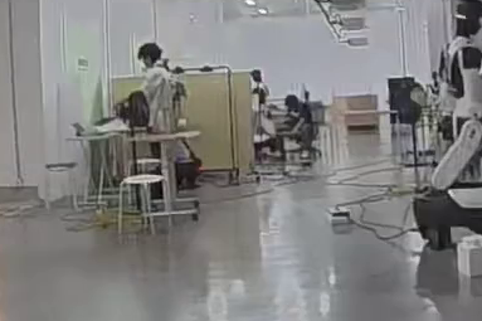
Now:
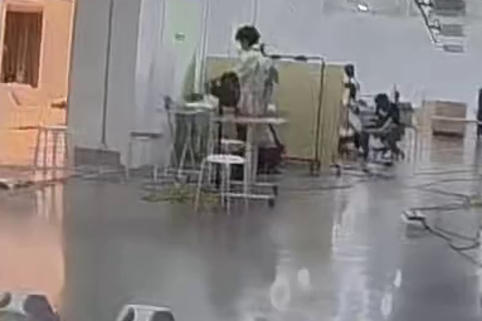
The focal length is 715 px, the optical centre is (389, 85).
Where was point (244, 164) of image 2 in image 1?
[162, 182]
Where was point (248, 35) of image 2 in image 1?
[150, 52]
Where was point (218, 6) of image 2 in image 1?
[117, 27]
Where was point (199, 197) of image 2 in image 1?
[122, 220]
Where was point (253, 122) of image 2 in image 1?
[166, 139]
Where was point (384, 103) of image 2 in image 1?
[295, 104]
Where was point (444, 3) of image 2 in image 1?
out of view
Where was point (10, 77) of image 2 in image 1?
out of view
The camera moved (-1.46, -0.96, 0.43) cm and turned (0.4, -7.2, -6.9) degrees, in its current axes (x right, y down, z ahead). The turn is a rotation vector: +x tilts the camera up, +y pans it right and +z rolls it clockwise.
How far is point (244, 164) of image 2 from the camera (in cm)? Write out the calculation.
Same point in image 1: (162, 182)
Lens distortion: too large to triangulate
Depth by eye ≈ 593.0 cm
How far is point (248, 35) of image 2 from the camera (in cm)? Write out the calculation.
Same point in image 1: (150, 52)
Lens distortion: too large to triangulate
Depth by eye ≈ 722.7 cm
